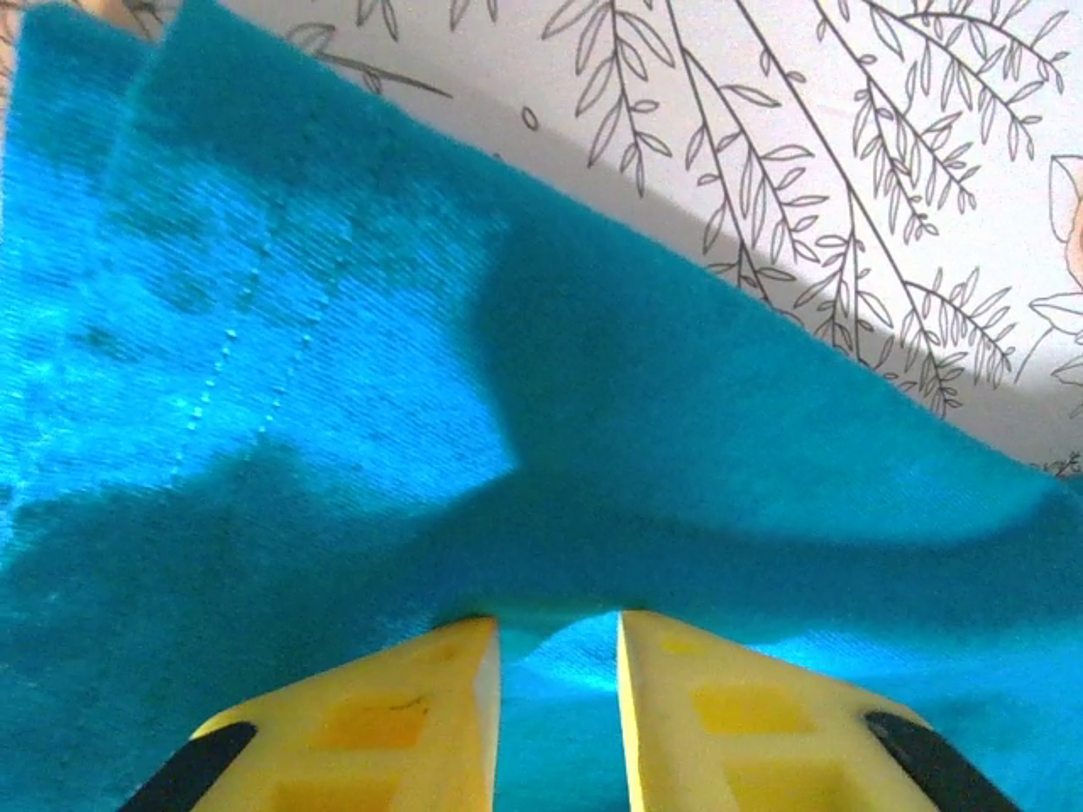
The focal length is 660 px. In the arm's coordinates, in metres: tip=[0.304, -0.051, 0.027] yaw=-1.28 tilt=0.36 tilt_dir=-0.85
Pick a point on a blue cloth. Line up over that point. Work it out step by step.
Blue cloth: at (347, 393)
Spot straight below the gripper: (559, 648)
Gap right in the image ≈ -0.024 m
Gap up in the image ≈ 0.042 m
Image right, in the arm's axes = (cos(yaw), sin(yaw)) = (cos(-1.28), sin(-1.28)) = (0.287, -0.958)
Image up, in the arm's axes = (-sin(yaw), cos(yaw)) = (0.958, 0.287)
Move = gap right × image right + gap up × image up = -0.024 × (0.287, -0.958) + 0.042 × (0.958, 0.287) = (0.033, 0.035) m
Target = tip + move = (0.304, -0.051) + (0.033, 0.035) = (0.337, -0.016) m
Length of the move = √(0.033² + 0.035²) = 0.048 m
Lined up to begin with (within 0.02 m)? 0.048 ≥ 0.02, so no
